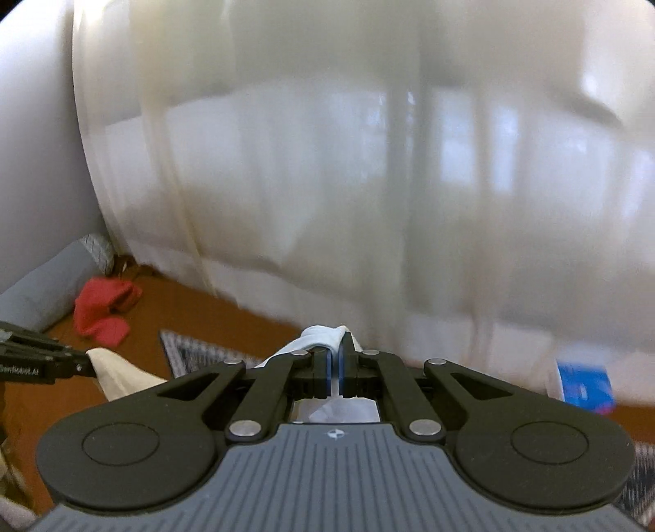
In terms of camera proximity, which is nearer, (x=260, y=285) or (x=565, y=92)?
(x=565, y=92)

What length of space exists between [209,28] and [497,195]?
534 mm

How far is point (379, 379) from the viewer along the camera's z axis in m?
0.090

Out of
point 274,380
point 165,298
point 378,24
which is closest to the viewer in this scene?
point 274,380

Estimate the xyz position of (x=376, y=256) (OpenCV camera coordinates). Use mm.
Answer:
(65, -21, 480)

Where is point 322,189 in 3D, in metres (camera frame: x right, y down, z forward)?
(-0.020, -0.123, 0.459)

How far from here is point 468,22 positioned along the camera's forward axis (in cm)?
25.0

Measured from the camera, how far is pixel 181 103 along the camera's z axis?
1.577 ft

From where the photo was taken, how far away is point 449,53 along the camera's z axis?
284mm

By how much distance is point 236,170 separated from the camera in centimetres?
51.6

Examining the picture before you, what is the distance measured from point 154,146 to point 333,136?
1.443 ft

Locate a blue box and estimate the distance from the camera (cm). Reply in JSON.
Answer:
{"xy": [585, 382], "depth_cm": 39.4}

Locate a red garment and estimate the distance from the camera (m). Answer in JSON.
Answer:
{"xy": [104, 311], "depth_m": 0.621}

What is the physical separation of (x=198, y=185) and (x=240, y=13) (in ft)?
1.162

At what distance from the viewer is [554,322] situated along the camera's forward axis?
0.408 meters

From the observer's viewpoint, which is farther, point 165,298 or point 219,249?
point 165,298

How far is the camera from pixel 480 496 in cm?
3.6

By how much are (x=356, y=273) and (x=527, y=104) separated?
367 millimetres

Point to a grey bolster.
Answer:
(53,282)

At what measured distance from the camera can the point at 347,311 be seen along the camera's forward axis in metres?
0.570
